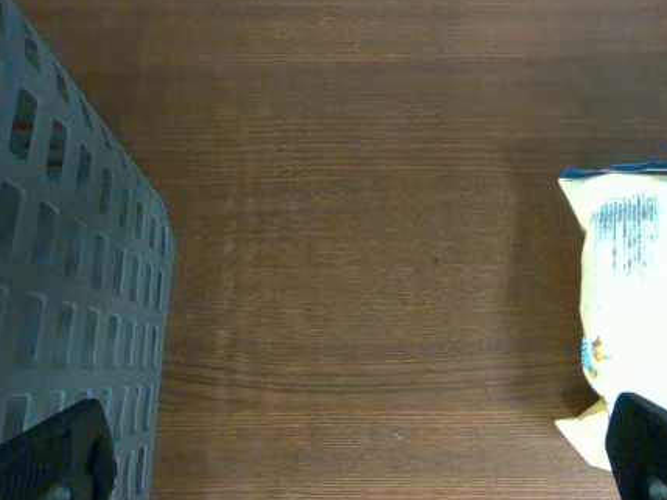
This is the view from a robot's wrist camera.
[request] Please report the distance between the lens and the surface at [560, 387]. In cm, please. No need to be exact. Don't use digits.
[reply] Thirty-five centimetres.
[request] In this picture, how far from the camera is the surface at [456, 323]? In cm, please. No need to be exact. Don't use digits.
[reply] Thirty-seven centimetres.
[request] The surface at [5, 401] closer than 40 centimetres to the lens? Write 1 for yes and 0 for no.
[reply] 1
[request] Roughly how far is the surface at [209, 395] from the surface at [560, 387] in the actual scene? In cm, please. No need to be exact. Don't use digits.
[reply] Twenty-five centimetres.
[request] So how far away from us is the surface at [627, 205] in this picture? In cm, please. No need to be exact. Don't use digits.
[reply] Thirty-two centimetres.
[request] Give me the depth of the surface at [209, 152]. In cm, please. No need to be exact. Don't use digits.
[reply] Forty-two centimetres.
[request] depth of the surface at [209, 395]
In cm, please. No need to be exact. Don't use digits.
[reply] Thirty-seven centimetres.
[request] Depth estimate for the surface at [583, 421], please. In cm, please. No need to be exact. Don't use digits.
[reply] Thirty-one centimetres.
